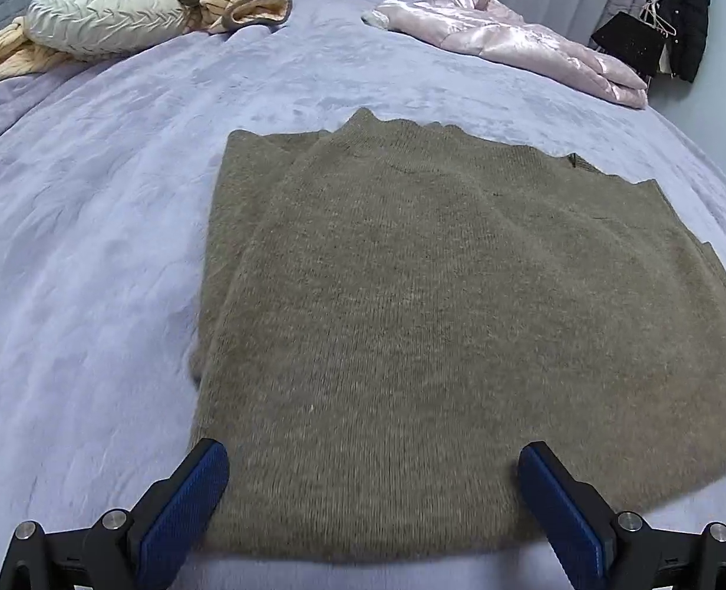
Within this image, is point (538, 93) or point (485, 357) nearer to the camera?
point (485, 357)

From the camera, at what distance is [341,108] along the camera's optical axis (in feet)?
0.958

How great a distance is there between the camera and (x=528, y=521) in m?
0.097

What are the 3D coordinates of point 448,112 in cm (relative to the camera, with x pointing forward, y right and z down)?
(31.1, 7.9, -17.6)

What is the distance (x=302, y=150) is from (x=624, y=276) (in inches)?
8.68

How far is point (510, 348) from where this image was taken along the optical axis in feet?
0.452

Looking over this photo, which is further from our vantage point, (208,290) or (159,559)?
(208,290)

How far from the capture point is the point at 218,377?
0.119 meters

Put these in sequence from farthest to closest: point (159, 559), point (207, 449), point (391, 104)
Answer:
point (391, 104) → point (207, 449) → point (159, 559)

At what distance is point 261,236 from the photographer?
166 mm

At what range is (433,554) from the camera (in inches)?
3.69

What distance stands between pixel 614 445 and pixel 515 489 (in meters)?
0.055

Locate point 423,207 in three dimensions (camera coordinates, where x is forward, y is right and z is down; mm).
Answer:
(199, 34, -49)

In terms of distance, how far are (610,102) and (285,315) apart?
0.821 meters

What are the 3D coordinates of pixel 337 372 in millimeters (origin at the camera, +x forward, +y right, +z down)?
(125, -9, 27)

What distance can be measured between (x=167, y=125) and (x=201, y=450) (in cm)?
26.2

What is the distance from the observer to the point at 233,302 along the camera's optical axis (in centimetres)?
13.8

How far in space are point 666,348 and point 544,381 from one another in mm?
96

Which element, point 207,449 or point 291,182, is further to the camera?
point 291,182

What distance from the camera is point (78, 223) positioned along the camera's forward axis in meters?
0.174

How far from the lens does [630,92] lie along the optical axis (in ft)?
1.898

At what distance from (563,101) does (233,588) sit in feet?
1.942

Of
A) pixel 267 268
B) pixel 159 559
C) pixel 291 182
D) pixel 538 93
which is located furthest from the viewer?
pixel 538 93
